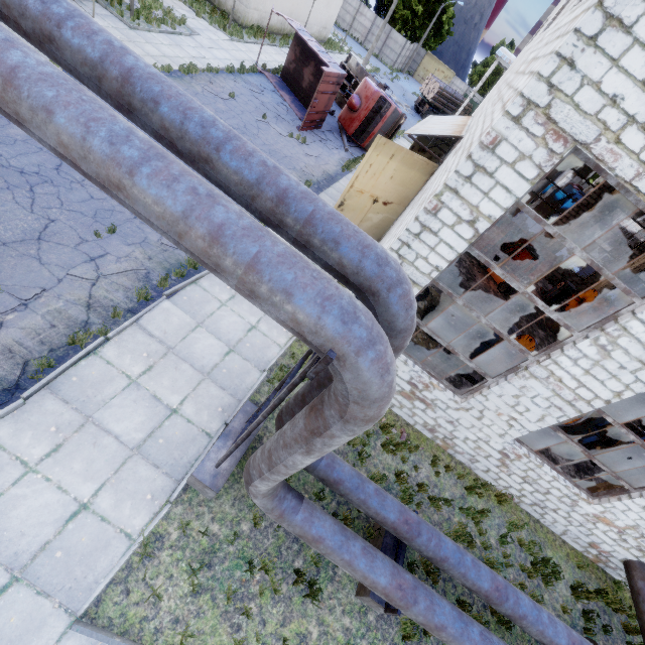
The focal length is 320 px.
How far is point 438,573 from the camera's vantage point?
7.31 meters

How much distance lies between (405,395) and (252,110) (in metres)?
16.3

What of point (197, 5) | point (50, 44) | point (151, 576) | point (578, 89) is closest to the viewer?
point (50, 44)

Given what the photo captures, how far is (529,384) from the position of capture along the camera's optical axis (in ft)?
23.6

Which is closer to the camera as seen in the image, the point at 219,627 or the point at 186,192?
the point at 186,192

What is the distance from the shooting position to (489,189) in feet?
17.6

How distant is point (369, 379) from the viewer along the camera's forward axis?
2.65 metres

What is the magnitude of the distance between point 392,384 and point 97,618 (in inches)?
219

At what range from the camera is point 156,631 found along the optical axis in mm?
4766

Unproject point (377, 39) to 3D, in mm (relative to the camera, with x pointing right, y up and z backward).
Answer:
(5525, 28433, -32438)

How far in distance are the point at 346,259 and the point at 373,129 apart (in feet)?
67.3

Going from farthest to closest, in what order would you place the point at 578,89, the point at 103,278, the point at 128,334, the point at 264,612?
the point at 103,278, the point at 128,334, the point at 264,612, the point at 578,89

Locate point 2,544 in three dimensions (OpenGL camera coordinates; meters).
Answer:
(-4.51, -3.13, -4.54)

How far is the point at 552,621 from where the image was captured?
652 cm

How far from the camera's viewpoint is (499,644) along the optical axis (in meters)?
5.76

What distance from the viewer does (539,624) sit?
6.38m

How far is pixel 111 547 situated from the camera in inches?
199

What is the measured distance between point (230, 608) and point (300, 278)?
5919mm

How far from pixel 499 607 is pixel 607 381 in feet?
16.3

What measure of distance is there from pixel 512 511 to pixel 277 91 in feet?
78.3

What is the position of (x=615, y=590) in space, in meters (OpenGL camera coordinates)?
(8.71, -7.96, -9.59)

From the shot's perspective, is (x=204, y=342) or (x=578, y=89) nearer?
(x=578, y=89)

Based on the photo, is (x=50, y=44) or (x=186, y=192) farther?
(x=50, y=44)
